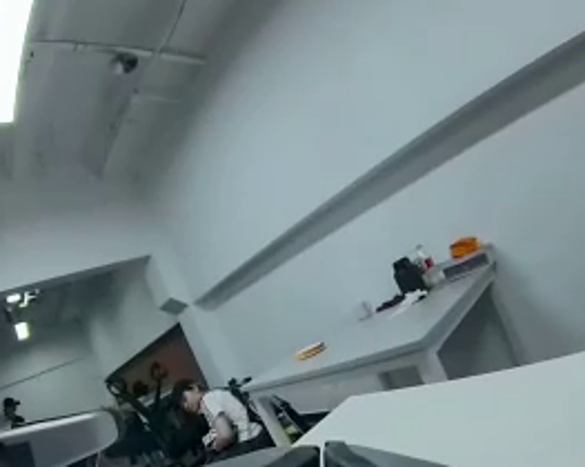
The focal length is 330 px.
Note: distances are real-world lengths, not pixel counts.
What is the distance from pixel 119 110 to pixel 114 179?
0.897 metres

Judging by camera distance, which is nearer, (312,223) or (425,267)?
(425,267)

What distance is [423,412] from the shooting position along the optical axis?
1.379 feet

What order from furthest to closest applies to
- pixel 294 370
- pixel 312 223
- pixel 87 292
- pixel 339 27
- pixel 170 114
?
pixel 87 292
pixel 170 114
pixel 312 223
pixel 339 27
pixel 294 370

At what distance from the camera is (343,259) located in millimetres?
2181

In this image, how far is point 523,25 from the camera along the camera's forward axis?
1216 millimetres

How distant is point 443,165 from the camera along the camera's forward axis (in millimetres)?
1680

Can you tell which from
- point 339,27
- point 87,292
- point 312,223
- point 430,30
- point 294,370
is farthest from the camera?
point 87,292

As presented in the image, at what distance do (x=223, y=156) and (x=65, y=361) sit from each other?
455.4cm

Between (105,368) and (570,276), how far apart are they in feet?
20.212

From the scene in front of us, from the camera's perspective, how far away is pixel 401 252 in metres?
1.904

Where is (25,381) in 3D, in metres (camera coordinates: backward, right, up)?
(-4.210, -4.194, -2.137)

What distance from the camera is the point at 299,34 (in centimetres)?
201.7

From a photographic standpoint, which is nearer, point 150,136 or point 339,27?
point 339,27

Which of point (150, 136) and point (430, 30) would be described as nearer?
point (430, 30)

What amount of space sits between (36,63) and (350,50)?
224.8 centimetres

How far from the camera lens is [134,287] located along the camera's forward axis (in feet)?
13.183

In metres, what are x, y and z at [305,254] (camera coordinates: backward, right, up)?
(-2.380, 0.093, -0.148)

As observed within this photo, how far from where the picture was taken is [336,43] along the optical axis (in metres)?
1.857

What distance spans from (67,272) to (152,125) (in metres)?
1.570

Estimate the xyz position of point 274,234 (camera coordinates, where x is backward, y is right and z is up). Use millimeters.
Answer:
(-2429, -129, -6)

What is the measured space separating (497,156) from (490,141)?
0.276 feet

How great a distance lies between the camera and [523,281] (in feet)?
4.821
